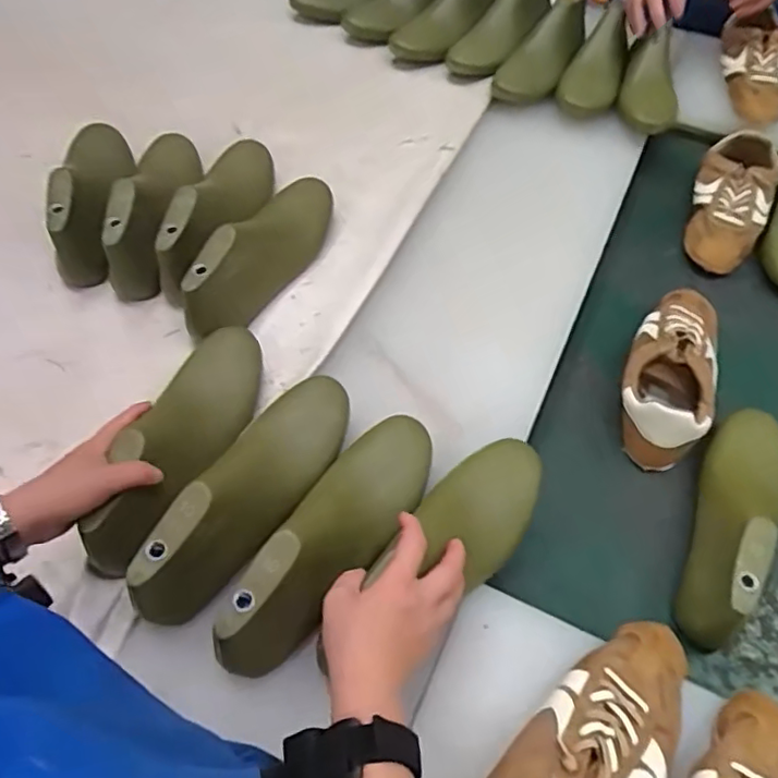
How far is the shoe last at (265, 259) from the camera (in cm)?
73.2
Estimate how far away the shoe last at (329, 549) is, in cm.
55.1
